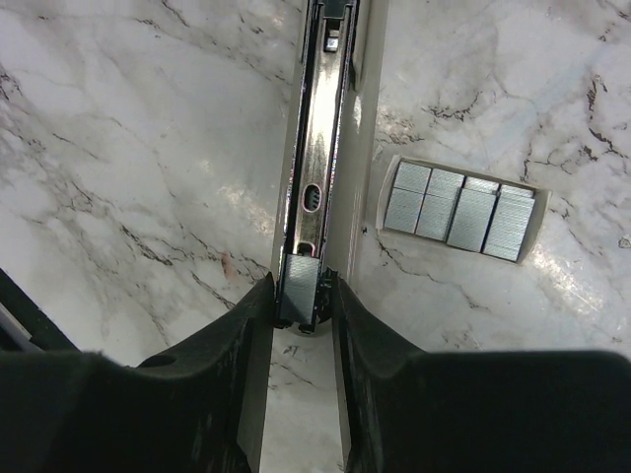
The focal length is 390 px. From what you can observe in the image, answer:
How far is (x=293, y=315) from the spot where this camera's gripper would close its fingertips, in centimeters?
1.2

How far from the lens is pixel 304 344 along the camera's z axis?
175 millimetres

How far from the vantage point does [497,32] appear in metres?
0.14

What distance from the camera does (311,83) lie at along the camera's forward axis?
0.14 metres

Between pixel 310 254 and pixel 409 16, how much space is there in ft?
0.33

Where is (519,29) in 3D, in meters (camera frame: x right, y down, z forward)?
(0.075, -0.079, 0.143)

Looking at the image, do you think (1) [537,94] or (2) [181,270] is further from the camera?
(2) [181,270]

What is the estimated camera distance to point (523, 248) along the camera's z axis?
0.15 meters

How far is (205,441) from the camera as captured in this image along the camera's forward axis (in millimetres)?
63

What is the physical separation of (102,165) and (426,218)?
5.86 inches

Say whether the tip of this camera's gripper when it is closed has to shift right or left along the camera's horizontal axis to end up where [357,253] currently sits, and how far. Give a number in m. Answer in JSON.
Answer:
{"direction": "right", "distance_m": 0.023}

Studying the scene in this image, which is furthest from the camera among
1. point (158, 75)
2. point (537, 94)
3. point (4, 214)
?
point (4, 214)

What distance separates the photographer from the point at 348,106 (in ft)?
0.51

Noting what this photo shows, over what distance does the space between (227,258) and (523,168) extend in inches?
5.07

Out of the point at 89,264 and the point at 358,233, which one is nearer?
the point at 358,233

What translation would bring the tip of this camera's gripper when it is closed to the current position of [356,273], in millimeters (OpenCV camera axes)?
(22, -5, 17)

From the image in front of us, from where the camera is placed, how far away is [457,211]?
0.15 metres

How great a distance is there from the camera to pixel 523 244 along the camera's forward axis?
0.15m

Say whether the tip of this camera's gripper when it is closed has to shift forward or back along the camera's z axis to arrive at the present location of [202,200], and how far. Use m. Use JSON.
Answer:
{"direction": "forward", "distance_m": 0.025}

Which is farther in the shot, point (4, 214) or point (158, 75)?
point (4, 214)

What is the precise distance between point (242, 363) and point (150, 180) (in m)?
0.12

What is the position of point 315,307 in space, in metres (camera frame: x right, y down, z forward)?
(-0.001, 0.026, 0.143)

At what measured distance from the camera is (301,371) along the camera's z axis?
0.18m

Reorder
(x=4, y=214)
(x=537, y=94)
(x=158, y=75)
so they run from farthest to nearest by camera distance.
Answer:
(x=4, y=214)
(x=158, y=75)
(x=537, y=94)

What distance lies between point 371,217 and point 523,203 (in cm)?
5.7

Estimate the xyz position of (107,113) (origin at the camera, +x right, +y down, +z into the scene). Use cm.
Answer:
(-9.7, -5.7, 17.6)

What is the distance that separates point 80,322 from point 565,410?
0.710 feet
